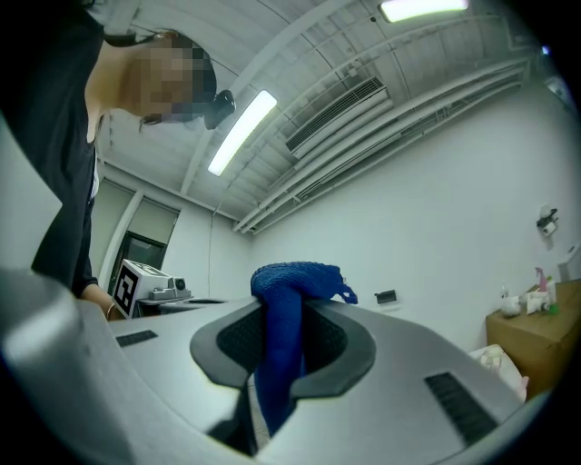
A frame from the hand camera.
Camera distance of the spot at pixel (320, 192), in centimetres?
Around 191.3 cm.
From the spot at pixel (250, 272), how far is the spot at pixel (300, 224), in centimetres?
Around 139.2 cm.
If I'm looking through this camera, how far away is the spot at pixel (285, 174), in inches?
Around 77.3 in.
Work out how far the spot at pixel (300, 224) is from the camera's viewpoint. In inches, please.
Around 83.0 in.
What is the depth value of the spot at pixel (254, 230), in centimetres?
Around 290.8 cm.
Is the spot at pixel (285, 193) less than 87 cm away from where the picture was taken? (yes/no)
No.
